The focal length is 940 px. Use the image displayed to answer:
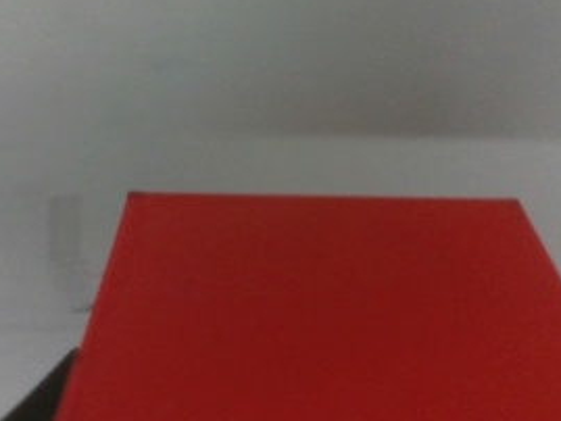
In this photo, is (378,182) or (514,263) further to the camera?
(378,182)

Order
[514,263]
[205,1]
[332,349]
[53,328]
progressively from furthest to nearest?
[53,328]
[205,1]
[514,263]
[332,349]

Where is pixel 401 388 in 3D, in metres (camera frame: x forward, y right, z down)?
(0.088, 0.011, 0.016)

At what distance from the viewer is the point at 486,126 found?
182 millimetres

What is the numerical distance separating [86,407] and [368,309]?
0.031 m

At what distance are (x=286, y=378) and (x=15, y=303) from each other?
0.376ft

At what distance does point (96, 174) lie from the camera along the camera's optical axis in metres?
0.180

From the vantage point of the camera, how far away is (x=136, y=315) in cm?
9.8

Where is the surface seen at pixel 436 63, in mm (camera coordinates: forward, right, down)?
(177, 29, -28)

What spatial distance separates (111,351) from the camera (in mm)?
93

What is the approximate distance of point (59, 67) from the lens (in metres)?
0.172

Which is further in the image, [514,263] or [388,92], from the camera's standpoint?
[388,92]

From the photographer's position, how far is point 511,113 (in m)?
0.181

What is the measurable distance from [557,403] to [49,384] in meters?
0.054

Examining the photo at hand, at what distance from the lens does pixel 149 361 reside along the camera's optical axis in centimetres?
9.1

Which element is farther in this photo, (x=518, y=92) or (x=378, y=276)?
(x=518, y=92)

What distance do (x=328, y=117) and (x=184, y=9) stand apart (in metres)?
0.034

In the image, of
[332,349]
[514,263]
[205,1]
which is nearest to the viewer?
[332,349]

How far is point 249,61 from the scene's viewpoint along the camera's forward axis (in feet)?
0.570

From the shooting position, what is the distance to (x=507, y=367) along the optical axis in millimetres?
94

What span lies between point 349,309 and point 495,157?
0.093 m

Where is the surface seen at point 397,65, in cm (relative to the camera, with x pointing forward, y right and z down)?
(17.7, 2.2, -2.7)

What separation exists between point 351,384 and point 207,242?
0.107 ft
